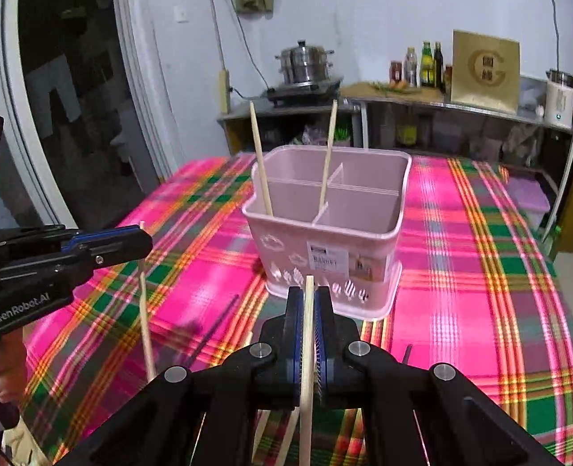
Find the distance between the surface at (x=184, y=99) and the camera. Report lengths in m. 1.10
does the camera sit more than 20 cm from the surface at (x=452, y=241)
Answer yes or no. yes
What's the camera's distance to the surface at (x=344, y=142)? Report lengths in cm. 117
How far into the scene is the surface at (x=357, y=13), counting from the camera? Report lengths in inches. 43
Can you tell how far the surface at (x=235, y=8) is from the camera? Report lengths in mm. 1179
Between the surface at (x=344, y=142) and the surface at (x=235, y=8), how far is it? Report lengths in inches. 42
